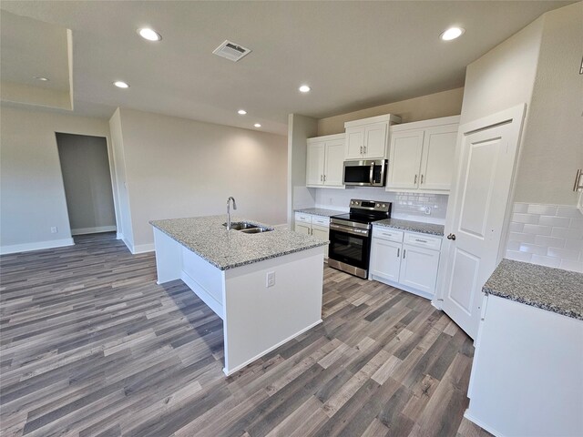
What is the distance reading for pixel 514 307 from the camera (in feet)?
4.35

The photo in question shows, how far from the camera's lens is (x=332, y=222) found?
150 inches

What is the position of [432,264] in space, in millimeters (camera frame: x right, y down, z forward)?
(1702, 556, 2875)

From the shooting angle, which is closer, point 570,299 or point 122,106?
point 570,299

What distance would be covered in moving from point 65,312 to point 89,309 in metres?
0.23

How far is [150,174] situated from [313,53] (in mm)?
3829

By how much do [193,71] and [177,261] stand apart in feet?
8.08

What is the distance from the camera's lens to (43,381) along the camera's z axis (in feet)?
5.85

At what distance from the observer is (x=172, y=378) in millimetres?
1822

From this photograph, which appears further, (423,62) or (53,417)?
(423,62)

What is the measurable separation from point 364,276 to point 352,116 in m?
2.67

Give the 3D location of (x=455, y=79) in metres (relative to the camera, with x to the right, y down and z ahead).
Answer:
(1.85, -1.57, 2.69)

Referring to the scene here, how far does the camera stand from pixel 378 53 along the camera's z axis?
214cm

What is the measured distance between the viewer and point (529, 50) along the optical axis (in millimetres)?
1741

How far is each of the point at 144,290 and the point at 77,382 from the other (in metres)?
1.45

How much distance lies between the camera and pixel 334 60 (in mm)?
2285

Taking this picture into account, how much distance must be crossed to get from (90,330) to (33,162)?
419cm

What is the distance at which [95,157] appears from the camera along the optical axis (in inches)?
237

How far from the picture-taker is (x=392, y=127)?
3.28 meters

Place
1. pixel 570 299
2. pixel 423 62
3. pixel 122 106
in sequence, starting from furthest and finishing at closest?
1. pixel 122 106
2. pixel 423 62
3. pixel 570 299

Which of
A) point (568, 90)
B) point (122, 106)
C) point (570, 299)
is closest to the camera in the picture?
point (570, 299)

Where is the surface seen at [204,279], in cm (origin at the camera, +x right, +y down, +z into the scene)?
(-105, 73, 287)

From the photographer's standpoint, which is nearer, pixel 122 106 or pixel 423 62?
pixel 423 62
